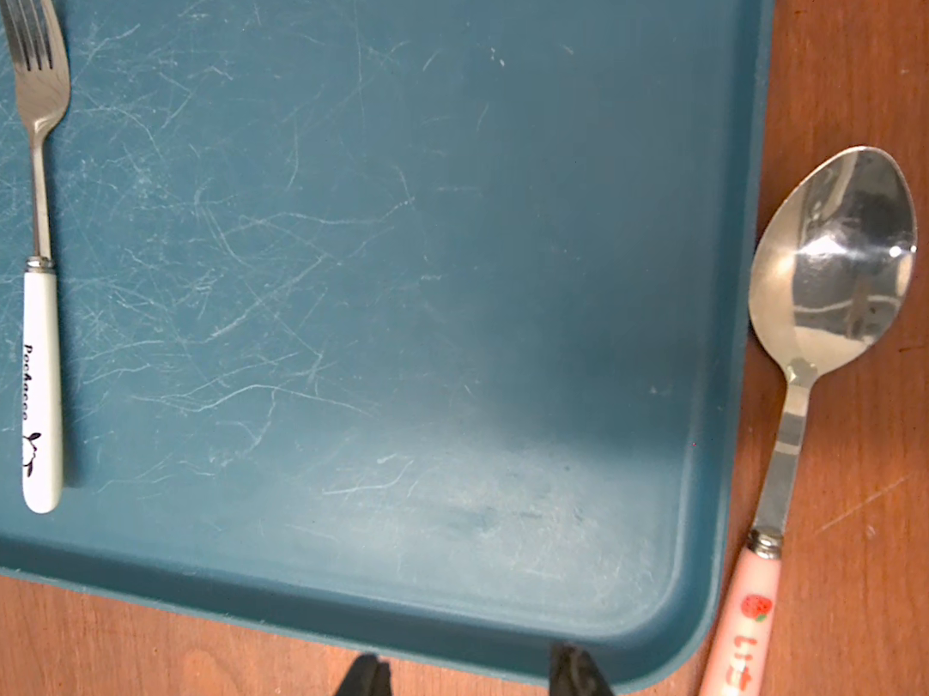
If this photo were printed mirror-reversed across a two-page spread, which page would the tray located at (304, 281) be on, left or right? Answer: right
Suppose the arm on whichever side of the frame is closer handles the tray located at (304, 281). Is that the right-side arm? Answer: no
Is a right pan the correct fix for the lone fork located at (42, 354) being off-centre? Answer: no
